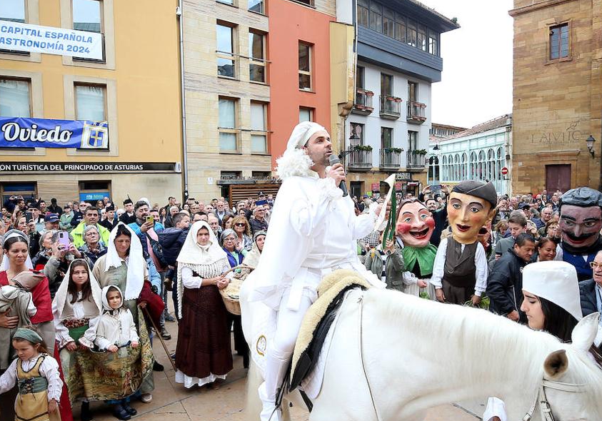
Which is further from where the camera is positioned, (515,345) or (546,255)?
(546,255)

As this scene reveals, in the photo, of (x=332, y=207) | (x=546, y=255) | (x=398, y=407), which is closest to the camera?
(x=398, y=407)

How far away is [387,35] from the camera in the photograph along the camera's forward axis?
23.7m

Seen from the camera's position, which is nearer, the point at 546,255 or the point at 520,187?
the point at 546,255

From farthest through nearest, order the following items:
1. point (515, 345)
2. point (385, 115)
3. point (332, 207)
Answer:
point (385, 115)
point (332, 207)
point (515, 345)

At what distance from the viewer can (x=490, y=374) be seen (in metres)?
1.75

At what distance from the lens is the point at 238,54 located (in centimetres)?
1759

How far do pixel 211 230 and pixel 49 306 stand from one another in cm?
195

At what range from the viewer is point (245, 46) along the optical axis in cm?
1775

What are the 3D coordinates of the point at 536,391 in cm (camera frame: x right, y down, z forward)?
(92, 71, 161)

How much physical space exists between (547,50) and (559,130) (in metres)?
3.86

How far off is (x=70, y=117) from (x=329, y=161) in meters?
14.4

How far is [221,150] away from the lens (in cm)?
1728

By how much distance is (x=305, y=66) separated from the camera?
2048 centimetres

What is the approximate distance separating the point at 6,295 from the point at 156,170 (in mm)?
12941

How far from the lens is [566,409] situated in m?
1.54

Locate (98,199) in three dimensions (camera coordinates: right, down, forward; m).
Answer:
(-7.50, -0.42, 14.61)

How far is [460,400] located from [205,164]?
15.8 metres

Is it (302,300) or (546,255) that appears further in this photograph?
(546,255)

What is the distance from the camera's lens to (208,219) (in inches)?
303

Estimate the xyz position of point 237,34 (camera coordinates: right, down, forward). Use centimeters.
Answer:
(-279, -766, 1755)

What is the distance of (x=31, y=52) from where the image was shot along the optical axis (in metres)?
13.3

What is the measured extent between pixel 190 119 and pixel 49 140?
5.10 metres
